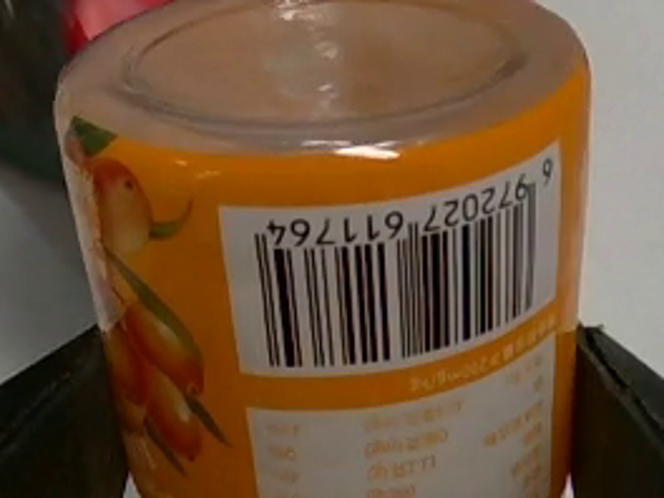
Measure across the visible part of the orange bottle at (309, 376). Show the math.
True span: about 5.5 cm
Edge pixels: (111, 376), (569, 376)
Span in the image = 569 - 111 = 458 px
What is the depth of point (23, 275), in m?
0.446
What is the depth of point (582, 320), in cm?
47.7
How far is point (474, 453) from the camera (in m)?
0.111
